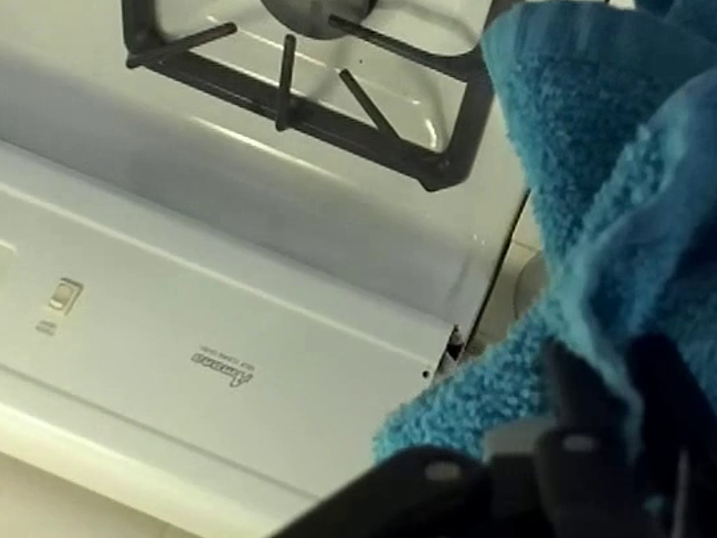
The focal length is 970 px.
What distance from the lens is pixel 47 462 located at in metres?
0.627

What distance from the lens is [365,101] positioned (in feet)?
2.205

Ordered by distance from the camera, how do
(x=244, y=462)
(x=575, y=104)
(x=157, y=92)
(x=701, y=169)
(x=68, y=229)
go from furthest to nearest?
(x=157, y=92)
(x=68, y=229)
(x=244, y=462)
(x=575, y=104)
(x=701, y=169)

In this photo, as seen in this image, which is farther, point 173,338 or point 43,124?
point 43,124

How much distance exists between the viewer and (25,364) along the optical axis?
2.044ft

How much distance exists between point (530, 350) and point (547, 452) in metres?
0.043

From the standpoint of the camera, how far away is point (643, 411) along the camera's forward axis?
147 mm

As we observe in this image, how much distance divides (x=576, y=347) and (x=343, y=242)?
0.590 metres

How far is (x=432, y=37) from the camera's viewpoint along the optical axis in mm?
628

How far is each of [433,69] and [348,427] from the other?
23.4 cm

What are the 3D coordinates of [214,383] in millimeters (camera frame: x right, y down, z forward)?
(-89, 72, 621)

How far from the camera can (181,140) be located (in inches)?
29.92

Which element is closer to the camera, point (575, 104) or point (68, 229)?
point (575, 104)

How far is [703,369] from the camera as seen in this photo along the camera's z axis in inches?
6.12

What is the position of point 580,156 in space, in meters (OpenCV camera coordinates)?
(0.039, -0.020, 0.168)

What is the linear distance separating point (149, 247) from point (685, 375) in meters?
0.547

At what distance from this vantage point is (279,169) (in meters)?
0.749

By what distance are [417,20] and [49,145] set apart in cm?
32.6

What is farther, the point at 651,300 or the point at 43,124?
the point at 43,124

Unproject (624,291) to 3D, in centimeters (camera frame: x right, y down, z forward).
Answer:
(4.3, 0.4, 15.2)

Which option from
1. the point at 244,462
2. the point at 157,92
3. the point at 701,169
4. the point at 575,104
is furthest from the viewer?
the point at 157,92

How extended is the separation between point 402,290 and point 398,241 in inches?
1.50

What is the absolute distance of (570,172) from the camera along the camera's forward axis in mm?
168
